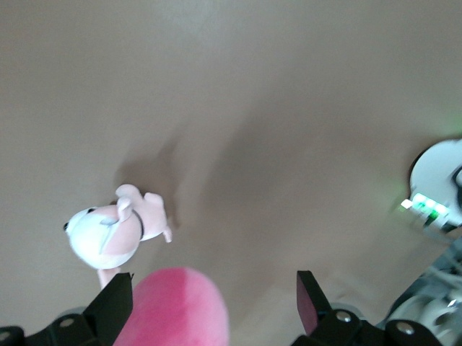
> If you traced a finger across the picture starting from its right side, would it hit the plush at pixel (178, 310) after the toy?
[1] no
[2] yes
1
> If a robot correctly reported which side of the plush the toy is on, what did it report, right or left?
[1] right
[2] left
2
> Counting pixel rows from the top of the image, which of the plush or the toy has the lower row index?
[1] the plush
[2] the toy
2
